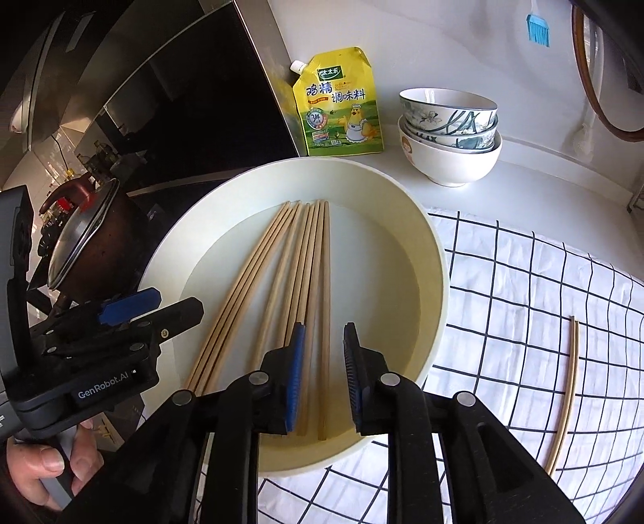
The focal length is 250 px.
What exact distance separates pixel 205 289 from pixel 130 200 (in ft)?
0.607

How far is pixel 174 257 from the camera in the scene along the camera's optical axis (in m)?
0.253

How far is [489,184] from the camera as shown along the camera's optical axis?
271 mm

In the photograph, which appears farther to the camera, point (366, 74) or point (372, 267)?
point (366, 74)

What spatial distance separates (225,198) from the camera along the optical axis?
26.8cm

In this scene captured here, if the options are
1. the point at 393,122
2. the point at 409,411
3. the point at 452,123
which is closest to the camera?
the point at 409,411

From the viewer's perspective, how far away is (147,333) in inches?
4.00

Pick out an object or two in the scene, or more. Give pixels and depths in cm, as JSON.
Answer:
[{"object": "white checked cloth", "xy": [523, 302], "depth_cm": 18.5}]

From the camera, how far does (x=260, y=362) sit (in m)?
0.200

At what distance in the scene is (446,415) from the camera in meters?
0.064

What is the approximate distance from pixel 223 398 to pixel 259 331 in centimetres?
15.1

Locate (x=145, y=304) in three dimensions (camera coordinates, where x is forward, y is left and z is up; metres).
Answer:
(0.161, 0.144, -0.023)

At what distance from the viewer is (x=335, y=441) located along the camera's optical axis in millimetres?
139

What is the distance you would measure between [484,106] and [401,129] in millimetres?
114

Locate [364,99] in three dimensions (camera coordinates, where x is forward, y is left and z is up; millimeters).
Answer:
(289, -58, 253)

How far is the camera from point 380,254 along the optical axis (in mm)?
226

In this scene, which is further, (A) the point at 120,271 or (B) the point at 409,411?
(A) the point at 120,271

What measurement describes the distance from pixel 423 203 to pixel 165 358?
1.133 feet
